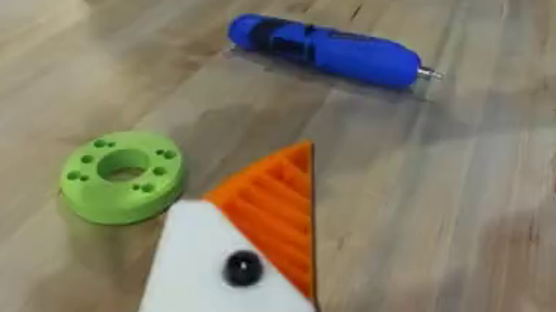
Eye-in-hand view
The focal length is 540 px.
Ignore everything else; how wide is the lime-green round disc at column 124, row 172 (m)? 0.087 m
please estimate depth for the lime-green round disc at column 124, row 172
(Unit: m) 0.419 m
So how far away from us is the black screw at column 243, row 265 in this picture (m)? 0.133 m
